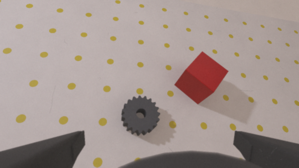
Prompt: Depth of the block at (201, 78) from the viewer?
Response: 6.6 inches

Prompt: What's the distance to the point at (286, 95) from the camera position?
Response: 9.0 inches

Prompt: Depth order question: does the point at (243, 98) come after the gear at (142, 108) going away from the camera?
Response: Yes

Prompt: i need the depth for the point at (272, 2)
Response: 61.9 inches

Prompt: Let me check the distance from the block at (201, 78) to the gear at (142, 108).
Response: 2.7 inches

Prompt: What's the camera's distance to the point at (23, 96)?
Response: 6.3 inches

